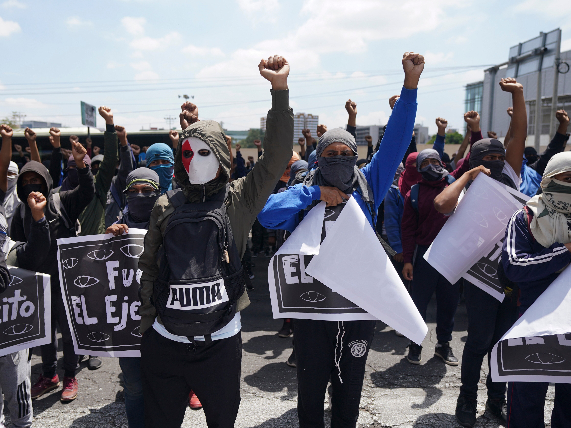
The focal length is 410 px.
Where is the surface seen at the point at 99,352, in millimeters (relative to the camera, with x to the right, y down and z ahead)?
(-1339, 1000, 2978)

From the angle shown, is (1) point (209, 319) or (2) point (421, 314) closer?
(1) point (209, 319)

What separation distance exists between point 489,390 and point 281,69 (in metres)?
2.95

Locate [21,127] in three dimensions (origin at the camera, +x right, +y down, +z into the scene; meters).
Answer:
(-21.62, -7.08, 33.80)

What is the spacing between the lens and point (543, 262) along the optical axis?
91.8 inches

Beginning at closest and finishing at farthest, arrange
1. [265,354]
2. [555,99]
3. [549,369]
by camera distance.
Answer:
[549,369] → [265,354] → [555,99]

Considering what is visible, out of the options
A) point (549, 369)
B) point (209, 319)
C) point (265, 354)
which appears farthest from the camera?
point (265, 354)

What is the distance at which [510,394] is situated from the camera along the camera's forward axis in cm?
262

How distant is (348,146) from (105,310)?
211 centimetres

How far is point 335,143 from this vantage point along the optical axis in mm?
2536

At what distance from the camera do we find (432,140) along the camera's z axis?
56209 mm

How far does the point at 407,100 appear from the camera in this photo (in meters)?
2.43

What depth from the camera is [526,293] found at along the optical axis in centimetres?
253

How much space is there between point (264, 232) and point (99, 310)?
629 cm

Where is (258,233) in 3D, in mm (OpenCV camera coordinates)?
(-609, 425, 9166)

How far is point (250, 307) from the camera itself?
6080 mm

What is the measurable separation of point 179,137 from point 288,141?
701 millimetres

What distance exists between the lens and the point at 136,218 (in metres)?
3.18

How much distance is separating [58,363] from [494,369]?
410 centimetres

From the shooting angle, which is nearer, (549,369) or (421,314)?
(549,369)

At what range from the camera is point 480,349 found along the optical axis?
3122mm

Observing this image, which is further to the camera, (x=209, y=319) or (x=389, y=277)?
(x=389, y=277)

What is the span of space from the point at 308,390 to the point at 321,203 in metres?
1.15
